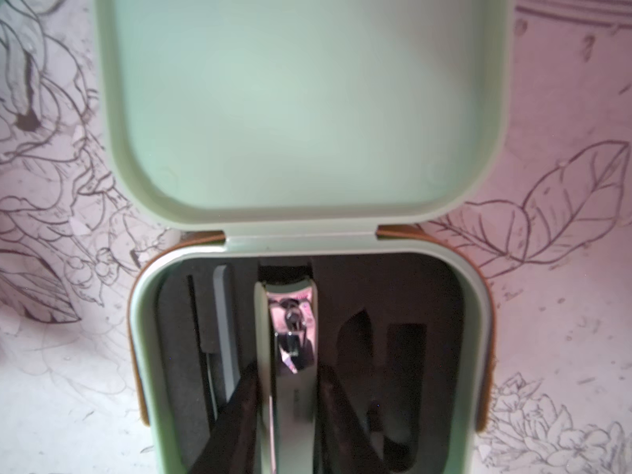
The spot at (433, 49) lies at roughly 3.0 in from the camera.
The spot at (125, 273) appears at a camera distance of 3.7 in.
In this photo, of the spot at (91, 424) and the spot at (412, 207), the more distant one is the spot at (91, 424).
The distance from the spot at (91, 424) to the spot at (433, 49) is 7.2 in.
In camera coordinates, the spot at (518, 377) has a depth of 4.4 in.
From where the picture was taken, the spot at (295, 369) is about 3.1 in away.
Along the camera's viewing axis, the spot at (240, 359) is 3.4 in out.
